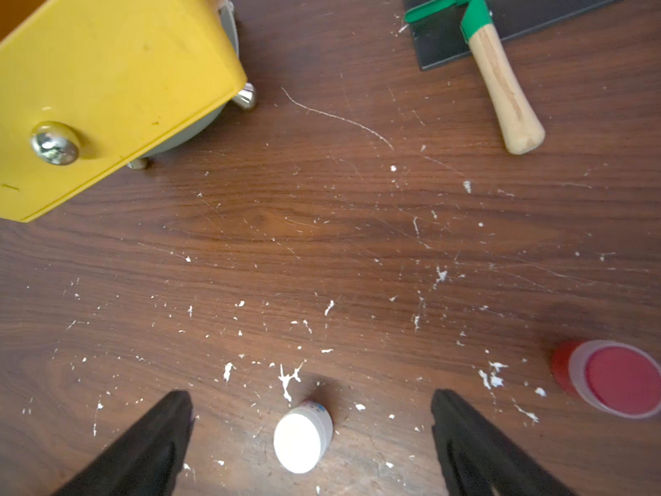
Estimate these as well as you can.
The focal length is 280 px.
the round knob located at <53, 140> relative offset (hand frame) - Left: 14.0 centimeters, up: 6.9 centimeters and forward: 10.3 centimeters
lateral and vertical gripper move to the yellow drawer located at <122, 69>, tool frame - Left: 9.4 centimeters and up: 10.2 centimeters
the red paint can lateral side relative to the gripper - Right
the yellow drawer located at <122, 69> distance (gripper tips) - 17.5 centimeters
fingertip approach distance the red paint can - 3.9 centimeters
